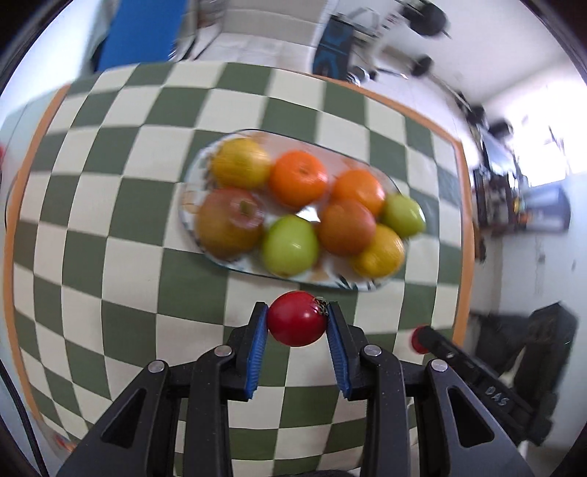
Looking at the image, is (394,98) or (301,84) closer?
(301,84)

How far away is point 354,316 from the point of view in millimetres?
271

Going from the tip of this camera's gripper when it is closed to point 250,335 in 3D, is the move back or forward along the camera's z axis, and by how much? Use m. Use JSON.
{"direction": "back", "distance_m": 0.043}

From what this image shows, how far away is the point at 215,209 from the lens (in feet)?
0.565

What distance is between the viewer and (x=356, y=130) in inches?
11.56

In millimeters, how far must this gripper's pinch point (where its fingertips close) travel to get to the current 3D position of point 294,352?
146

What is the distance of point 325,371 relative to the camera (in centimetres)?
25.6

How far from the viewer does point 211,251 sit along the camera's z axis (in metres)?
0.185

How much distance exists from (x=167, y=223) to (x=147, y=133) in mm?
128

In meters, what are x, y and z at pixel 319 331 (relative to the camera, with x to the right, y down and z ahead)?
(0.012, 0.042, 0.109)

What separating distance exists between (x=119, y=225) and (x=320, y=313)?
24.2cm

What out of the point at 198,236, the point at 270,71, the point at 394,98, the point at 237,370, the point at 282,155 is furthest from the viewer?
the point at 394,98

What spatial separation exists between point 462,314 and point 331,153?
0.381 meters

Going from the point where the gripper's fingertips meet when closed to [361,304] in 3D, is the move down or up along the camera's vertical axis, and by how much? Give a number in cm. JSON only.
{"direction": "down", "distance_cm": 3.7}

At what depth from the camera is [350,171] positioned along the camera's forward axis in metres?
0.233

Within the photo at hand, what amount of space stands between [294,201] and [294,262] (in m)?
0.062

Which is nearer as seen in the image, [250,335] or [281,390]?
[250,335]

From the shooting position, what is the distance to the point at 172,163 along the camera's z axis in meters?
0.223

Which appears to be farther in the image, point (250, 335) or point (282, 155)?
point (282, 155)

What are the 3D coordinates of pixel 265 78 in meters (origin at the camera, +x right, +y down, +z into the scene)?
(-0.044, -0.251, 0.260)

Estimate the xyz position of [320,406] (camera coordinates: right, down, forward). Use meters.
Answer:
(0.034, 0.215, 0.251)

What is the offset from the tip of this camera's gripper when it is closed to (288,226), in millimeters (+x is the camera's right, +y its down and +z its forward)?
(-6, -55, 68)

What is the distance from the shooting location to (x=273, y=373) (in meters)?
0.239

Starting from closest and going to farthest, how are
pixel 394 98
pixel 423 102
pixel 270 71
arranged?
pixel 270 71 → pixel 394 98 → pixel 423 102

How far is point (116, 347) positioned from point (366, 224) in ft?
1.023

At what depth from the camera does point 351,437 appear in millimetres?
260

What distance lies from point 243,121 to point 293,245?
0.591ft
